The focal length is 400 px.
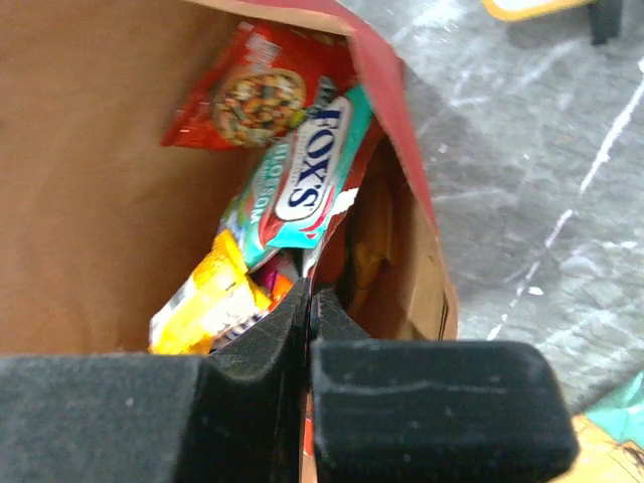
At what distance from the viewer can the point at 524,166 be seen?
28.5 cm

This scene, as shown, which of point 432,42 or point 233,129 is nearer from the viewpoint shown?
point 233,129

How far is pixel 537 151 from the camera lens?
0.917 ft

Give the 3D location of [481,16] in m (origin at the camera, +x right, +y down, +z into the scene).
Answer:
(0.110, -0.161, 0.285)

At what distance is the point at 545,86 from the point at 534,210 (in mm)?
87

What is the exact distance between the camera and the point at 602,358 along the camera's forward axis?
0.278 meters

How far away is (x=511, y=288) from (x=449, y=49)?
0.188 metres

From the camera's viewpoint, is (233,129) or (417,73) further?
(417,73)

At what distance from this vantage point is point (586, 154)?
0.265 meters

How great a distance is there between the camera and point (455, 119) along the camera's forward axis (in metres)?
0.305

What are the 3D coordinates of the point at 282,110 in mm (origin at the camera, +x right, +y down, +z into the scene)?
(-29, -78, 240)

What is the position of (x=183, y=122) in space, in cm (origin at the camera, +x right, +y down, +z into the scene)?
(-9.2, -7.4, 24.9)

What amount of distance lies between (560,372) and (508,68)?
0.227 meters

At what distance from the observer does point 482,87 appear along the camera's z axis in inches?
11.48

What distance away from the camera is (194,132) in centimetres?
25.6

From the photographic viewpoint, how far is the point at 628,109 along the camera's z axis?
9.85 inches

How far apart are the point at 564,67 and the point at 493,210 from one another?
0.106 meters

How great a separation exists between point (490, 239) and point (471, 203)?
1.24 inches

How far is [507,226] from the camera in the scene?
0.975 ft

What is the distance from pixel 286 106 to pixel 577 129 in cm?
19.6
